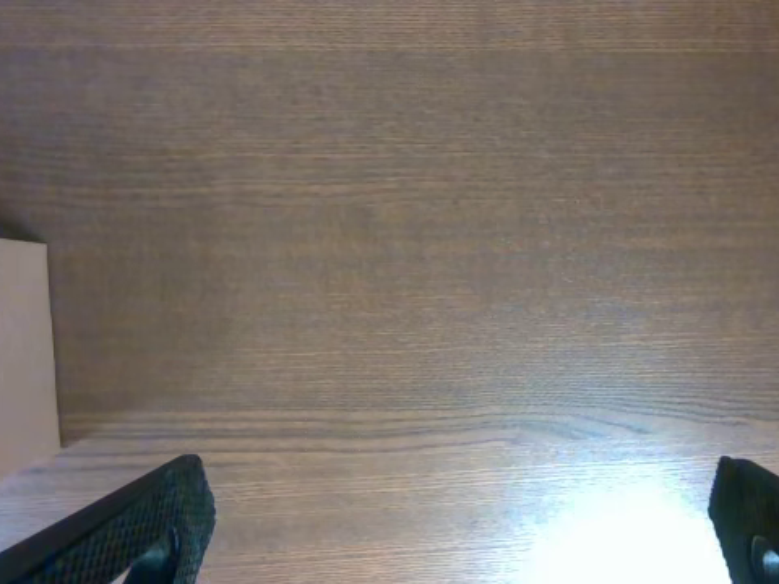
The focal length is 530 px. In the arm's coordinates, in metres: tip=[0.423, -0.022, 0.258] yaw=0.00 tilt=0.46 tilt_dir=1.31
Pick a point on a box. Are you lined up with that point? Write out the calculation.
Box: pixel (4, 365)
Going straight down, the gripper lands at: (418, 348)
Offset right in the image ≈ -0.232 m
Offset up in the image ≈ -0.004 m
Image right, in the arm's axes = (cos(yaw), sin(yaw)) = (cos(0.00), sin(0.00)) = (1.000, 0.000)
Image up, in the arm's axes = (-sin(yaw), cos(yaw)) = (0.000, 1.000)
Move = offset right × image right + offset up × image up = -0.232 × (1.000, 0.000) + (-0.004) × (0.000, 1.000) = (-0.232, -0.004) m
Target = tip + move = (0.423, -0.022) + (-0.232, -0.004) = (0.191, -0.026) m
Distance to move = √((-0.232)² + (-0.004)²) = 0.232 m
Lined up (within 0.02 m)? 0.232 ≥ 0.02, so no
